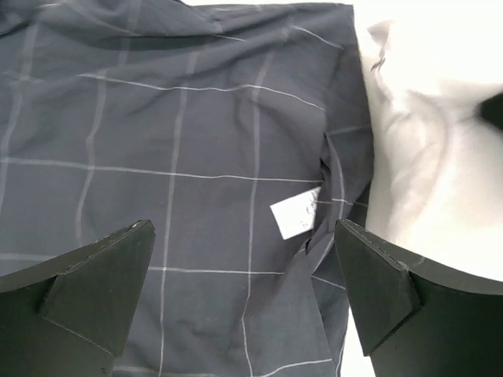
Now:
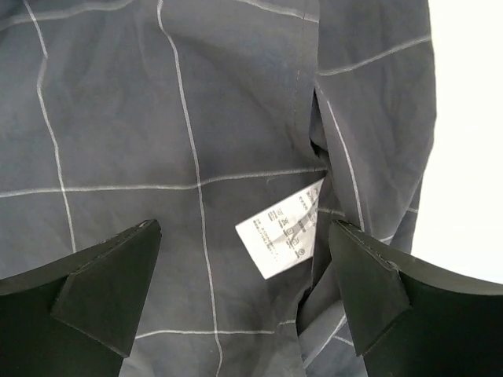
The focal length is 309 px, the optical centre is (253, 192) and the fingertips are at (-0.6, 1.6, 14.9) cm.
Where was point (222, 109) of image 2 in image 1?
[275, 143]
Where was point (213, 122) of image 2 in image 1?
[270, 149]
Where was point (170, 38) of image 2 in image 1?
[257, 106]
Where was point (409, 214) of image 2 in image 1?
[359, 206]
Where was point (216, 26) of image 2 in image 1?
[282, 104]
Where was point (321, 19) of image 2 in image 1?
[327, 111]
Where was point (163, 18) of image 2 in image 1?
[257, 97]
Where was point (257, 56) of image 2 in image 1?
[299, 119]
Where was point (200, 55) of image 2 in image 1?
[269, 116]
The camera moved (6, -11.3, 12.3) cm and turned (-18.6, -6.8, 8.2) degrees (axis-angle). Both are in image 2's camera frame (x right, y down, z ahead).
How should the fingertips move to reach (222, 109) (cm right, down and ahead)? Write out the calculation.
In image 1: (275, 143)
Lens distortion: small
With the camera's turn undone = (275, 143) rotated by (18.6, 6.8, -8.2) degrees = (301, 23)
Disparity in y = 23 - 109 = -86 px
Pixels from centre = 23 - 192 = -169 px
Depth = (focal length * move down - pixels from centre * move ahead) / disparity = (309 * (-11.3) - (-169) * 12.3) / (-86) = (-3491.7 - (-2078.7)) / (-86) = -1413 / (-86) = 16.4 cm
Right of the camera = (x - centre x) * depth / focal length = (222 - 253) * 16.4 / 309 = -1.6 cm
Down from the camera = (y - centre y) * depth / focal length = (109 - 192) * 16.4 / 309 = -4.4 cm
From the fingertips = (right, down, depth) - fingertips = (-1.6, -4.4, 16.4) - (-0.6, 1.6, 14.9) = (-1.0, -6.0, 1.5) cm
Between the fingers? no
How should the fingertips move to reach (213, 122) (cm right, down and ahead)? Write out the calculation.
In image 1: (270, 149)
Lens distortion: small
With the camera's turn undone = (270, 149) rotated by (18.6, 6.8, -8.2) degrees = (296, 31)
Disparity in y = 31 - 122 = -91 px
Pixels from centre = 31 - 192 = -161 px
Depth = (focal length * move down - pixels from centre * move ahead) / disparity = (309 * (-11.3) - (-161) * 12.3) / (-91) = (-3491.7 - (-1980.3)) / (-91) = -1511.4 / (-91) = 16.6 cm
Right of the camera = (x - centre x) * depth / focal length = (213 - 253) * 16.6 / 309 = -2.1 cm
Down from the camera = (y - centre y) * depth / focal length = (122 - 192) * 16.6 / 309 = -3.8 cm
From the fingertips = (right, down, depth) - fingertips = (-2.1, -3.8, 16.6) - (-0.6, 1.6, 14.9) = (-1.5, -5.4, 1.7) cm
Between the fingers? no
